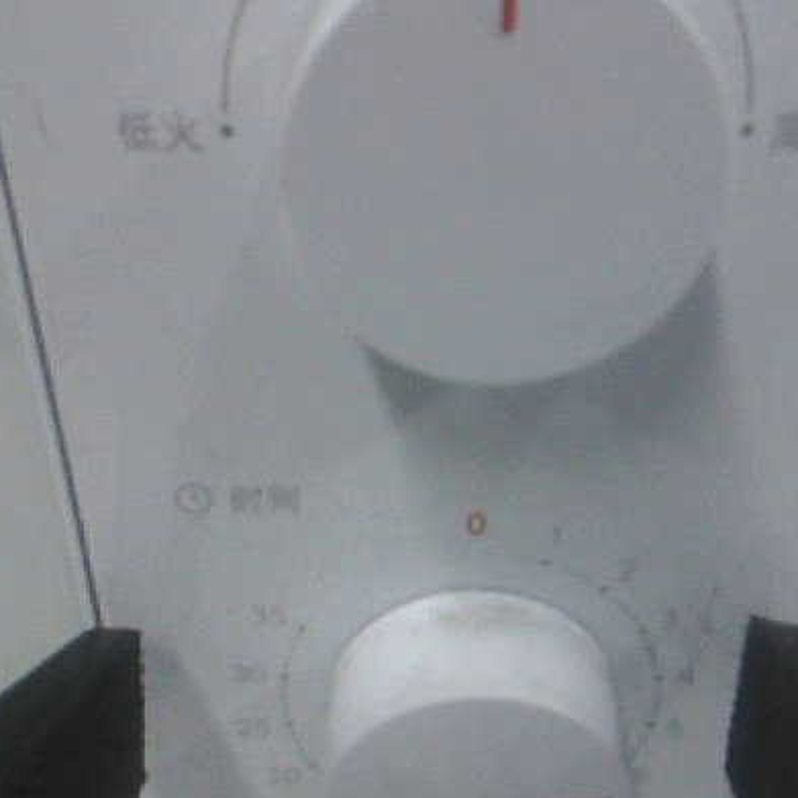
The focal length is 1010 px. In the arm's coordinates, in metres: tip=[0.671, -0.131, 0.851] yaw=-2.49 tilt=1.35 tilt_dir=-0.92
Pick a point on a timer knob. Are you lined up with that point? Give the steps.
Timer knob: pixel (472, 752)
Where the gripper would land, going straight down: (441, 698)
Gap right in the image ≈ 0.003 m
Gap up in the image ≈ -0.007 m
Image right, in the arm's axes = (cos(yaw), sin(yaw)) = (cos(-2.49), sin(-2.49)) = (-0.795, -0.606)
Image up, in the arm's axes = (-sin(yaw), cos(yaw)) = (0.606, -0.795)
Move = gap right · image right + gap up · image up = 0.003 · (-0.795, -0.606) + (-0.007) · (0.606, -0.795) = (-0.007, 0.004) m
Goal = tip + move = (0.671, -0.131) + (-0.007, 0.004) = (0.664, -0.127) m
Length of the move = √((-0.007)² + 0.004²) = 0.008 m
Lined up (within 0.02 m)? 0.008 < 0.02, so yes
